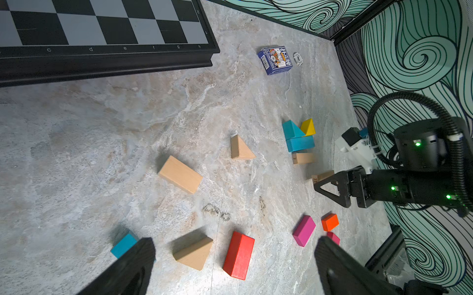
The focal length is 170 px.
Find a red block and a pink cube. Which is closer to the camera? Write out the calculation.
Red block: pixel (240, 249), depth ≈ 26.9 cm
Pink cube: pixel (306, 228), depth ≈ 36.6 cm
Compare the depths: 26.9 < 36.6
Closer to the camera: red block
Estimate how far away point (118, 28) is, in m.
0.233
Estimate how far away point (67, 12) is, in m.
0.208
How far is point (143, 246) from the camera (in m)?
0.085
